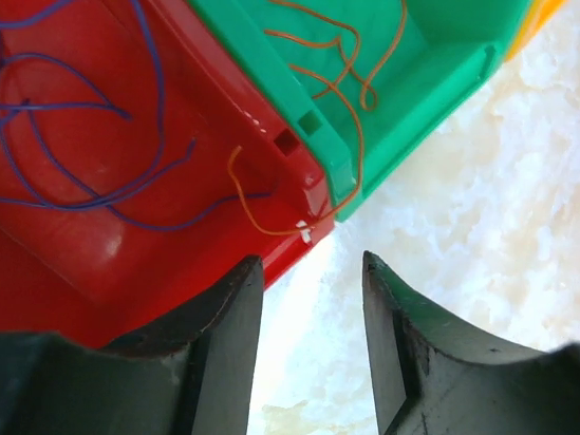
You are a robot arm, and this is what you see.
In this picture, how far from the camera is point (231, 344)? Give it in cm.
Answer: Measured from the camera, point (231, 344) is 9.7 cm away.
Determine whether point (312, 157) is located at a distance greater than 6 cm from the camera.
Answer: yep
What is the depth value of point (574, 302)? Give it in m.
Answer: Along the camera's viewing axis, point (574, 302) is 0.302 m out.
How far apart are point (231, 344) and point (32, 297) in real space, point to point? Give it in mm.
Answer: The distance of point (231, 344) from point (32, 297) is about 116 mm.
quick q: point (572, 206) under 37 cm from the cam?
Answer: yep
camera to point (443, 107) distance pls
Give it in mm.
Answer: From the lens, point (443, 107) is about 192 mm away.
